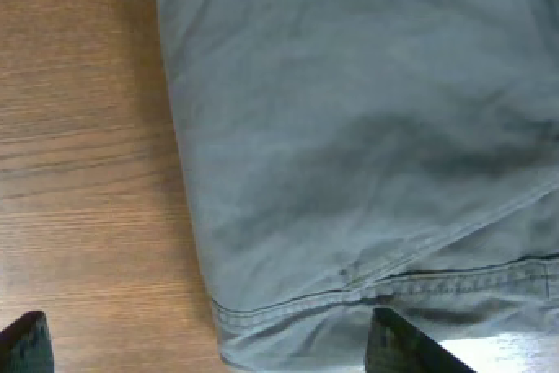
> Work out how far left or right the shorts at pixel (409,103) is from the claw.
Right 8.2cm.
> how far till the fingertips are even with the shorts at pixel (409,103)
13.5cm.
